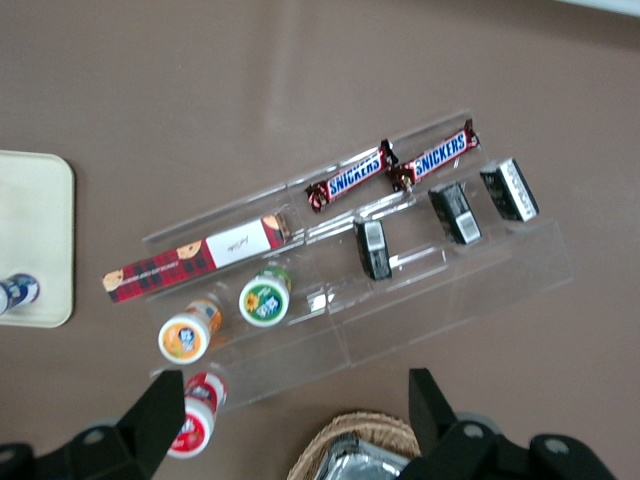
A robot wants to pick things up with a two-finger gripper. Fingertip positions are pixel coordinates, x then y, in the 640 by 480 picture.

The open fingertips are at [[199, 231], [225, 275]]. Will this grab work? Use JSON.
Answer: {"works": true}

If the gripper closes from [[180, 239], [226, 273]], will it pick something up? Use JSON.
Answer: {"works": true}

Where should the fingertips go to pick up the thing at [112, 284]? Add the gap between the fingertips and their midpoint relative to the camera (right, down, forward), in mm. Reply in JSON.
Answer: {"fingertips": [[195, 237], [208, 276]], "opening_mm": 55, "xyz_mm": [-163, 22, 515]}

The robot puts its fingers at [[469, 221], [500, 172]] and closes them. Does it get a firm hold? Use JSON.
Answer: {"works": false, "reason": "finger_hits_object"}

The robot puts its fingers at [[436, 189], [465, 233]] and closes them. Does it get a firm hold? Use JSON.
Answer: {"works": false, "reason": "too_narrow"}

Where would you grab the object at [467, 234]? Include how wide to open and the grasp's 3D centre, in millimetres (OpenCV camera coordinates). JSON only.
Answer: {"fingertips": [[436, 239], [467, 191]], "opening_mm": 71, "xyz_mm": [159, -31, 480]}

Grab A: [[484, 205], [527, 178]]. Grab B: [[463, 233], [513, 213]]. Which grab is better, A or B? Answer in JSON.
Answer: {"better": "A", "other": "finger_hits_object"}

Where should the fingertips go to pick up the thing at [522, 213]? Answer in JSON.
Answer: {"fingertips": [[481, 201], [531, 183]]}

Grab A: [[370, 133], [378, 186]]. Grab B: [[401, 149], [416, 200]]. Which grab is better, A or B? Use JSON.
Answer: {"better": "A", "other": "blocked"}

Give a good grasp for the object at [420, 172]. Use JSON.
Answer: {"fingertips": [[372, 140], [376, 180]]}

